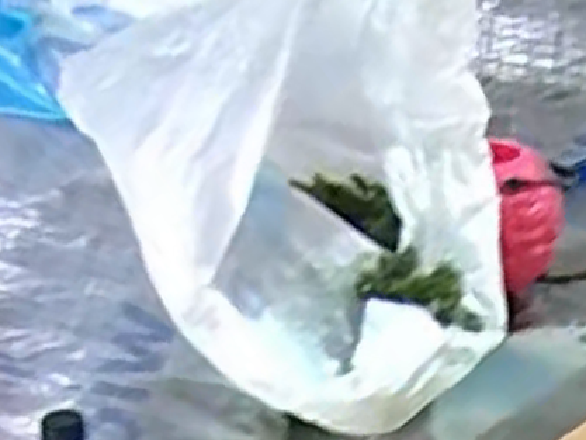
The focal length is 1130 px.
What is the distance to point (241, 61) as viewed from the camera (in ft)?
2.44

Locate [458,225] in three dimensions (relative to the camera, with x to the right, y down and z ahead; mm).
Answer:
(165, 5, 1118)

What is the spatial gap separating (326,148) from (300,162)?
1.38 inches

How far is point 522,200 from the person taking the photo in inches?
51.46

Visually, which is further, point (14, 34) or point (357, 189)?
point (357, 189)

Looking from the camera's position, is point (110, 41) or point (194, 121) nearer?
point (194, 121)

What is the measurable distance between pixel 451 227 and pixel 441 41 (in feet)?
0.62

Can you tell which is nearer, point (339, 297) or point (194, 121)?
point (194, 121)

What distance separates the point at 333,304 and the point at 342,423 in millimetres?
236

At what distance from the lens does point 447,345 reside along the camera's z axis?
3.070 feet

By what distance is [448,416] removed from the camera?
3.704 feet

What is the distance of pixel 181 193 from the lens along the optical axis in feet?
2.46

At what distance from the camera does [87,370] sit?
2.982ft

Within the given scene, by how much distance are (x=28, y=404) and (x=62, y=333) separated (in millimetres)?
64

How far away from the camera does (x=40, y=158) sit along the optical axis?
3.072 ft

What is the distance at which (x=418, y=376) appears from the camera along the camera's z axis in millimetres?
880

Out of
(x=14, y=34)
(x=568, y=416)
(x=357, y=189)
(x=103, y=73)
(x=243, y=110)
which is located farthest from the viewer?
(x=357, y=189)

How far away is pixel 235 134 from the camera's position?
0.73 metres

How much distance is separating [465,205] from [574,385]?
9.31 inches

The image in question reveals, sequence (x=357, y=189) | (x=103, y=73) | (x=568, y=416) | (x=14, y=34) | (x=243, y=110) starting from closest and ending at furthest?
(x=243, y=110), (x=103, y=73), (x=14, y=34), (x=568, y=416), (x=357, y=189)

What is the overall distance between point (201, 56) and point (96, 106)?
17.4cm

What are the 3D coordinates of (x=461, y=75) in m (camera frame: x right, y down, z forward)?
(0.172, -0.148, 1.152)

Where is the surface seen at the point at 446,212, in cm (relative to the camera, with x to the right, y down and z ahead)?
(15.2, -0.7, 111.6)
